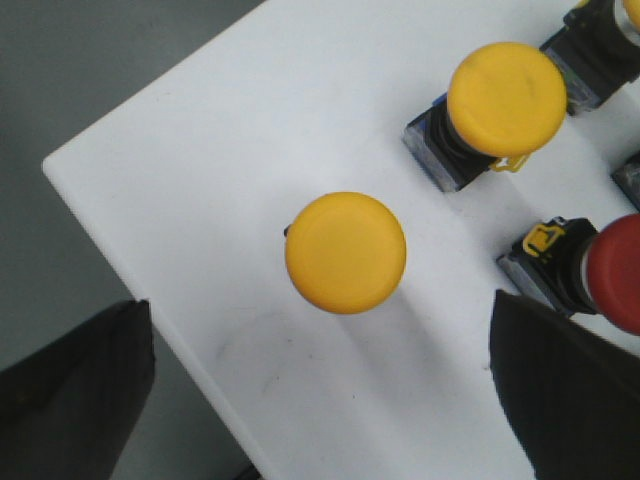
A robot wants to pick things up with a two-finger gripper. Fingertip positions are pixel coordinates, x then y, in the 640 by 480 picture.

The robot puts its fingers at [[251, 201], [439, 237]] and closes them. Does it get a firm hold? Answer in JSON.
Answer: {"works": true}

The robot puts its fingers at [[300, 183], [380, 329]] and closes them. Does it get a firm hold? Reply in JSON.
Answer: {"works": true}

